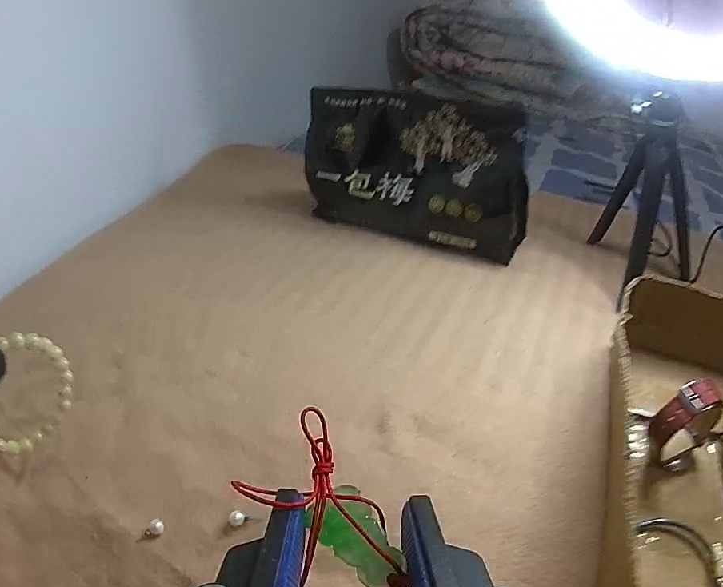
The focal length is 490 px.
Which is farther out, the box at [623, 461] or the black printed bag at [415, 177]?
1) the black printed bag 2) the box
1) the black printed bag
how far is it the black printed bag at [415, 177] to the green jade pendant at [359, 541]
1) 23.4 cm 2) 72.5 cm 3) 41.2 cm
3) 41.2 cm
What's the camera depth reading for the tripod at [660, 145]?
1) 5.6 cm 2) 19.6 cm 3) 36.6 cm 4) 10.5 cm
3) 36.6 cm
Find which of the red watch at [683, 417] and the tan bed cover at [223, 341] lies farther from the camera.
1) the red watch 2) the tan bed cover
2) the tan bed cover
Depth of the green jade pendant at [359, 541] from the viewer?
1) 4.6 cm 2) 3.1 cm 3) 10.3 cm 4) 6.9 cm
3) 10.3 cm
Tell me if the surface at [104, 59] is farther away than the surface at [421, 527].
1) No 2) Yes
2) Yes
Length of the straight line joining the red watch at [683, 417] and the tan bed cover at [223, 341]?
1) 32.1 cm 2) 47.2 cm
1) 32.1 cm
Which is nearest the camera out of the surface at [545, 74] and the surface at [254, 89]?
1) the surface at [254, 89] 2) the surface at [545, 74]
1) the surface at [254, 89]
